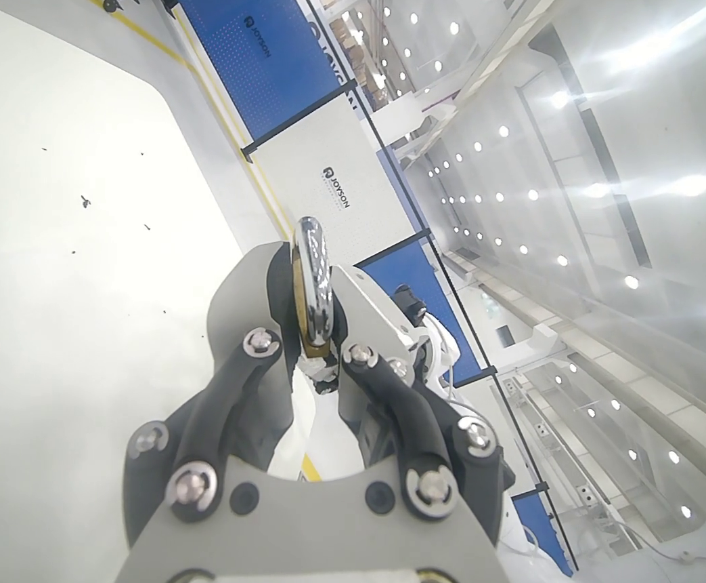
[request] What is the distance between the camera and the surface at (x=282, y=211)? Use metres. Leave out the unit.
[reply] 2.96
[request] What's the depth of the surface at (x=577, y=67) in this frame? Use metres. Leave out the unit.
[reply] 3.67
[request] In this photo, does the surface at (x=574, y=398) lie less than 9 m from the point the shot was taken from?
[reply] yes
[request] How far off is the surface at (x=574, y=398) from the surface at (x=95, y=342)? Use metres. Leave out the unit.
[reply] 7.19
[request] Looking from the camera, how much further away is the surface at (x=464, y=33) than the surface at (x=344, y=186)? Use metres. Leave out the unit.
[reply] 1.70
[request] Please report the distance between the lens and the surface at (x=95, y=342). Use metres. Leave out the unit.
[reply] 0.22
[request] Is the surface at (x=246, y=213) nearer than 3.9 m to the camera or not?
[reply] yes
